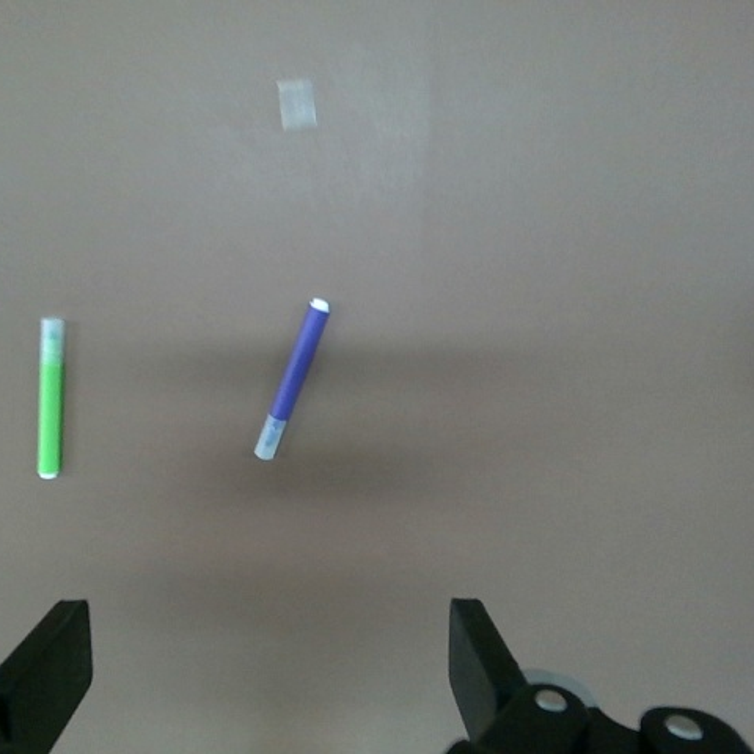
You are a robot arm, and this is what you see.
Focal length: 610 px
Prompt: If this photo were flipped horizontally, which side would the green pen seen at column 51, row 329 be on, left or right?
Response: right

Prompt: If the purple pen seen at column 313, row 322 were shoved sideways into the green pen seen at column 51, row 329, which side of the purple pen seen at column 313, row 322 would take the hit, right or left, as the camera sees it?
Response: left

